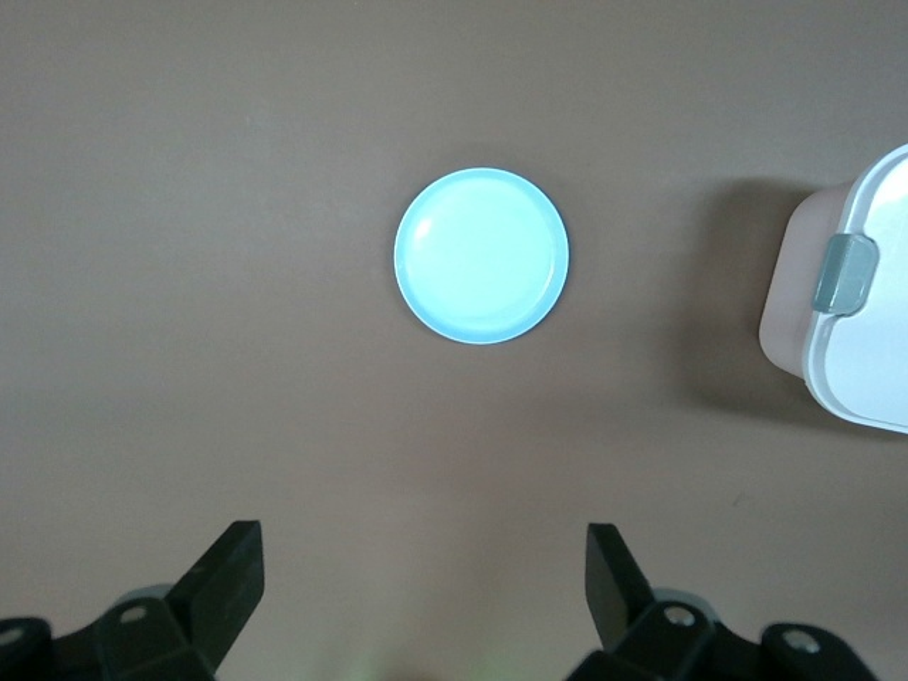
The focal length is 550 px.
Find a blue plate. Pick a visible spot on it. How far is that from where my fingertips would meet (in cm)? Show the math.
Where the fingertips would meet: pixel (423, 554), depth ≈ 16.4 cm
Blue plate: pixel (480, 247), depth ≈ 59.4 cm
Forward = object depth - fingertip depth = 59.4 - 16.4 = 43.0 cm
Right of the fingertips ≈ 3.4 cm
Down from the fingertips ≈ -16.9 cm
Straight-line distance = √(forward² + right² + down²) = √(43.0² + 3.4² + (-16.9)²) = 46.3 cm
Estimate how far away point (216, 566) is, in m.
0.12
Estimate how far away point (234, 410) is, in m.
0.64
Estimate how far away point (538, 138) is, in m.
0.58
